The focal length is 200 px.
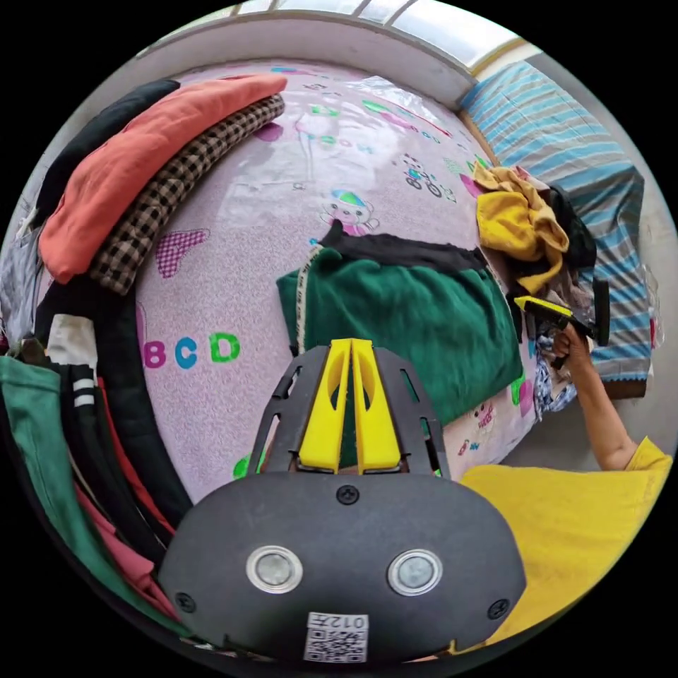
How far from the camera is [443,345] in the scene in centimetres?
33.4

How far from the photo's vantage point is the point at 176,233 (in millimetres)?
240

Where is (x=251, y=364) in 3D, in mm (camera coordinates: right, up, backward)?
(-129, -27, -267)

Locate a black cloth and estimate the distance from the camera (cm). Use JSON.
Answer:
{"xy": [409, 248], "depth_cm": 35.8}

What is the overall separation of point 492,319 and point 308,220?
447 millimetres

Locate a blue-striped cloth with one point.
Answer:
(565, 155)

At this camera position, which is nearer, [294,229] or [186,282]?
[186,282]

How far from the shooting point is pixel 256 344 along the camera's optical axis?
10.76 inches

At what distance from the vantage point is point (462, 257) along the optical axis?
40.6 cm

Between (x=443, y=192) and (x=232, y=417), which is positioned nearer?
(x=232, y=417)

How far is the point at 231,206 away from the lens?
27.0 cm

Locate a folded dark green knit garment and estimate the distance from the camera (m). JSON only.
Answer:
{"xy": [417, 325], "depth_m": 0.318}

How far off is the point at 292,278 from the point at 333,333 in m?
0.098

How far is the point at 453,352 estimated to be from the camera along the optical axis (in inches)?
13.46

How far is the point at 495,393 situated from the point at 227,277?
62.3 centimetres

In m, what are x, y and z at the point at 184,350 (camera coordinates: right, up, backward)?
(-0.226, -0.008, -0.236)

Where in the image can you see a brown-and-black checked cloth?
[176,191]

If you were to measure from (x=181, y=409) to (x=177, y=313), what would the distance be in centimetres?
14.2

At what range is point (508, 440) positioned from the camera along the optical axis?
0.476 m

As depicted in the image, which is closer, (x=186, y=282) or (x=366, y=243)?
(x=186, y=282)

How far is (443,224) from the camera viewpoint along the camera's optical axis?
0.435m

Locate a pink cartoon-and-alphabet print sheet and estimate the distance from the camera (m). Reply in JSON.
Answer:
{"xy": [233, 233], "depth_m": 0.269}

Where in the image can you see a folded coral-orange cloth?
(134,162)
